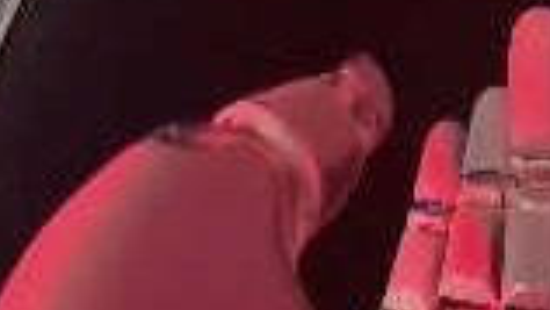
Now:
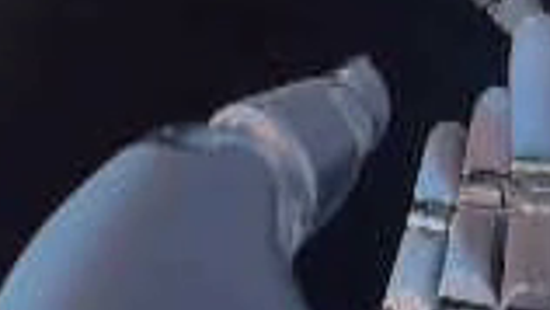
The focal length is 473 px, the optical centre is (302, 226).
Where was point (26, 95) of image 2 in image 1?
[94, 133]
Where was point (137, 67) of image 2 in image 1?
[209, 105]
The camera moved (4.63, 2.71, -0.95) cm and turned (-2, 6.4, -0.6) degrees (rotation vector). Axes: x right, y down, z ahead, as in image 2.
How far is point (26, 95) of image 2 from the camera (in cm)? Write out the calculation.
In image 1: (94, 133)
Lens distortion: too large to triangulate
Depth ≈ 93.6 cm
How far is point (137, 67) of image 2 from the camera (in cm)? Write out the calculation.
In image 1: (209, 105)
Lens distortion: too large to triangulate
Depth ≈ 88.1 cm
